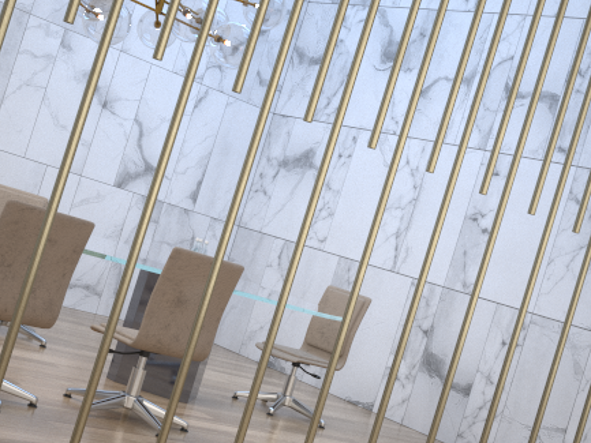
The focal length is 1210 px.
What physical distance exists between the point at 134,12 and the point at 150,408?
5753mm

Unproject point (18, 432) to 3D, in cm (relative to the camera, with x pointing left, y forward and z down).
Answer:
(125, 546, 95)

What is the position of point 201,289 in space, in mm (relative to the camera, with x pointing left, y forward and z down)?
(506, 6509, 367)

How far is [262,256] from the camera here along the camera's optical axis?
12404mm

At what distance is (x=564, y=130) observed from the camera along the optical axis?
32.8ft

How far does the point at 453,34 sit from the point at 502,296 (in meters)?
2.63

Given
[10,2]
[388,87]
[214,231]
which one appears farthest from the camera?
[214,231]

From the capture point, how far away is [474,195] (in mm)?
10539

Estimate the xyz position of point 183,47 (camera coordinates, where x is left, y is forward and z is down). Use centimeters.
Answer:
(111, 1198, -173)

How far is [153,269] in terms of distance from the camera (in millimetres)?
6703

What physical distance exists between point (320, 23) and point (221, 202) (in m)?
2.13

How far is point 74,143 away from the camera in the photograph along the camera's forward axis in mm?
2642

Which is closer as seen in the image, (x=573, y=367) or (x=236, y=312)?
(x=573, y=367)

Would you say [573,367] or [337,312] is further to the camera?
[573,367]

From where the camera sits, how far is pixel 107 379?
25.8 feet

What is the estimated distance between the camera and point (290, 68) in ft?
42.1

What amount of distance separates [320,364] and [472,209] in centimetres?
251

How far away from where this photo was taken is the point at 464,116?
1085cm

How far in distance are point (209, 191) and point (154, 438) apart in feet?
20.7

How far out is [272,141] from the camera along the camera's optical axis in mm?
12750

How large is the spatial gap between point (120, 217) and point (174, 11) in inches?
364

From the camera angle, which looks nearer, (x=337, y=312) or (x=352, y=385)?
(x=337, y=312)

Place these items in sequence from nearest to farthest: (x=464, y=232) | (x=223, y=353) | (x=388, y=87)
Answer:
(x=388, y=87)
(x=464, y=232)
(x=223, y=353)
